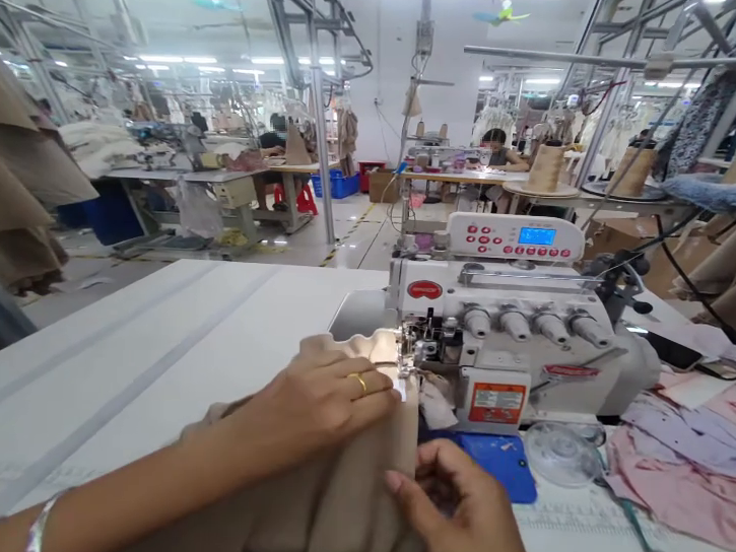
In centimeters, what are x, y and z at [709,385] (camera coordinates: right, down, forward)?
(44.6, 19.2, 38.2)

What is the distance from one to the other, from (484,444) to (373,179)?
4.352m

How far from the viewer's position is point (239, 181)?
2145 mm

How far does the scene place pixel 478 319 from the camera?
27.9 centimetres

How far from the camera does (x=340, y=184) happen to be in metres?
4.375

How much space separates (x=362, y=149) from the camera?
4.318 metres

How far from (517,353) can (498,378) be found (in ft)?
0.122

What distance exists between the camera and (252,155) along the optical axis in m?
2.115

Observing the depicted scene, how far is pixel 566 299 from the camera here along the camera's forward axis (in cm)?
29.1

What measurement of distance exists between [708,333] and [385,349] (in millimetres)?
572

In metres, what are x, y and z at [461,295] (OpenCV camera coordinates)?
(0.093, 0.025, 0.308)

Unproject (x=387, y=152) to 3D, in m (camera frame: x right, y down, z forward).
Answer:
(0.265, -2.179, 3.939)

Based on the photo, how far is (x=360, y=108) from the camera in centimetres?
386.8

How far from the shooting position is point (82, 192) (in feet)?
2.954

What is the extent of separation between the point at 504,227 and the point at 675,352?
0.889 m

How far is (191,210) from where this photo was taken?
7.008ft
